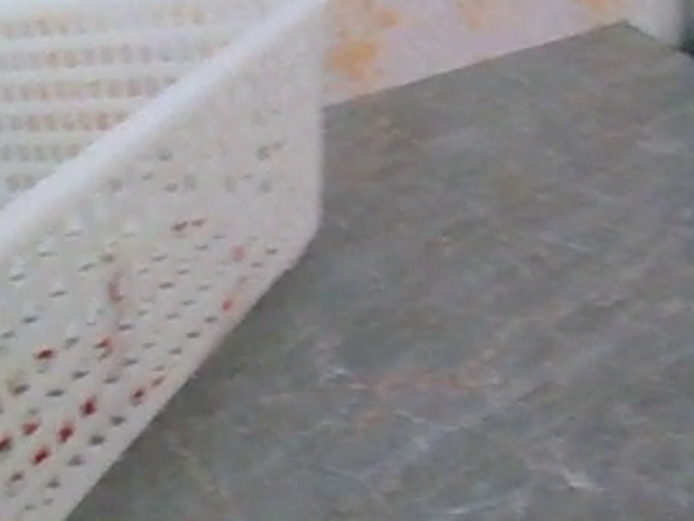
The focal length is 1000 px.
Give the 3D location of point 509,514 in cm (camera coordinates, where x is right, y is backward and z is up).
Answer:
(4.4, -26.1, -6.8)

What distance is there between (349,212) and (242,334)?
90 millimetres

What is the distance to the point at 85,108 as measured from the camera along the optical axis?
47.0 centimetres

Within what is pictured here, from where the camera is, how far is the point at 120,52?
44.9cm

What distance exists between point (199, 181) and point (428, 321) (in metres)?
0.095

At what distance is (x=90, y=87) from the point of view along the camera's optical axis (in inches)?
18.28

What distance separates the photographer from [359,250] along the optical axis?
1.333ft

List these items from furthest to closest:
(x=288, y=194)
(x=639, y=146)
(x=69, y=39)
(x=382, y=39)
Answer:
(x=382, y=39) → (x=69, y=39) → (x=639, y=146) → (x=288, y=194)

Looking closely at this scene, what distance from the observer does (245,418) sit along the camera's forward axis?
329mm

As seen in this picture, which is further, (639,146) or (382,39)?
(382,39)

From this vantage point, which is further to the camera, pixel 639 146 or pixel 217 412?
pixel 639 146

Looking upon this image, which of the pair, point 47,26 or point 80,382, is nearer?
point 80,382

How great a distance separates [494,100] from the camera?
50.9cm

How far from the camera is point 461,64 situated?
56.4cm

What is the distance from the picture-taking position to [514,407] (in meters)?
0.297

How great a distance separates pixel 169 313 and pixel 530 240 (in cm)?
14.4

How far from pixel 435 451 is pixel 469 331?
6.0 cm

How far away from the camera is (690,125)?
433mm

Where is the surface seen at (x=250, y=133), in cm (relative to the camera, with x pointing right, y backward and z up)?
(-3.0, -33.1, 4.1)

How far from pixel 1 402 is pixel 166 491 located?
2.85 inches

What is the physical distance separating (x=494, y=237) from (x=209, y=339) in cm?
11.9

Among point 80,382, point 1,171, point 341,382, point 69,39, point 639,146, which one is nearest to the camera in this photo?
point 80,382

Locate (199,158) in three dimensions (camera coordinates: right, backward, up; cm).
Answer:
(-4.3, -30.6, 3.0)
